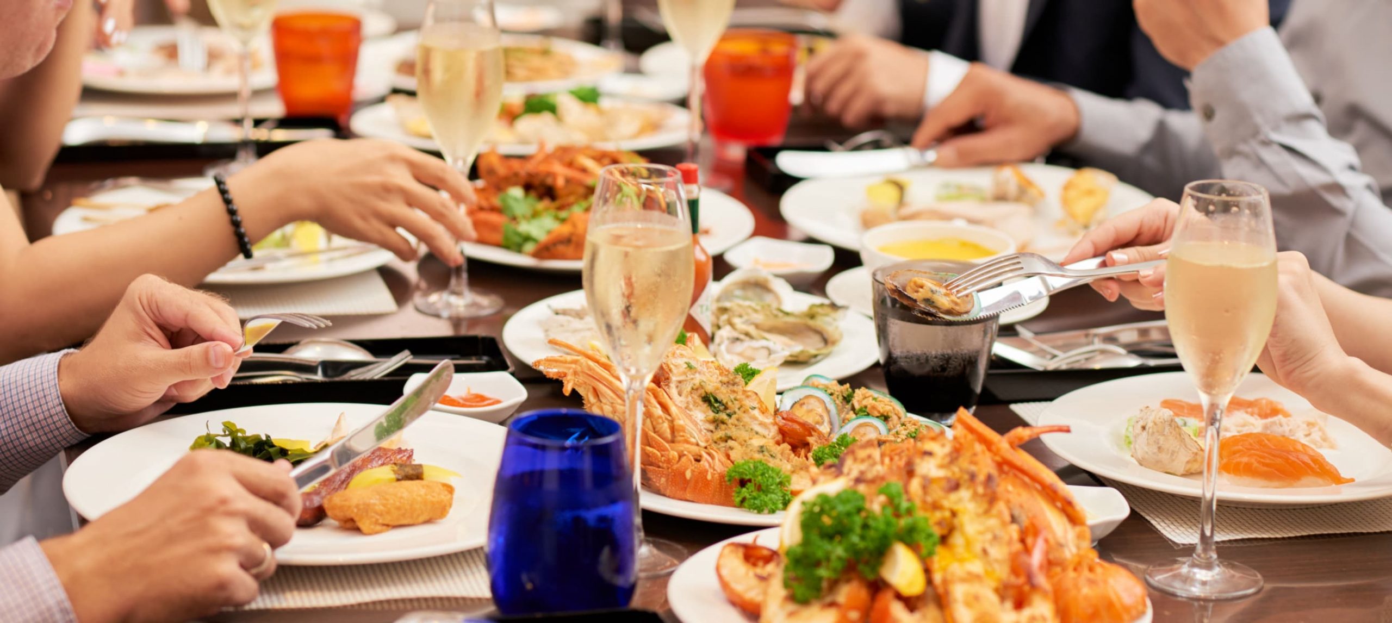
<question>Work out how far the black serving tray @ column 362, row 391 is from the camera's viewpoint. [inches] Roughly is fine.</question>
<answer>Close to 49 inches.</answer>
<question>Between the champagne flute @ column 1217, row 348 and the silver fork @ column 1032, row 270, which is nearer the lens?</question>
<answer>the champagne flute</answer>
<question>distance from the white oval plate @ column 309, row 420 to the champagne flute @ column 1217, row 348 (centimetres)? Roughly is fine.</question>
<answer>Roughly 54 centimetres in a straight line.</answer>
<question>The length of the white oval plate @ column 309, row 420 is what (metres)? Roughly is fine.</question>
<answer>Probably 0.24 metres.</answer>
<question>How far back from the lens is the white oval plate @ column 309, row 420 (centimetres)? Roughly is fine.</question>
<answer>About 121 centimetres from the camera.</answer>
